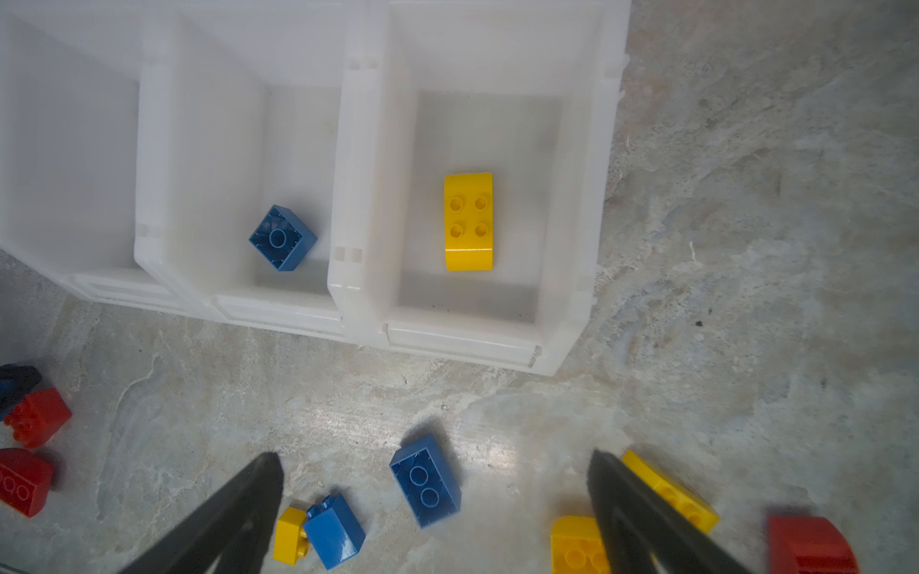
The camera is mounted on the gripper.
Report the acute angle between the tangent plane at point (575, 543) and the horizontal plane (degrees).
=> 6
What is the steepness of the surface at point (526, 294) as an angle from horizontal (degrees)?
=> 2
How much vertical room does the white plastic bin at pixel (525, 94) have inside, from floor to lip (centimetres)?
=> 7.9
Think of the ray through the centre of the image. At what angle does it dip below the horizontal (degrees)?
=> 84
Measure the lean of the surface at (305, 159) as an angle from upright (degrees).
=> 89
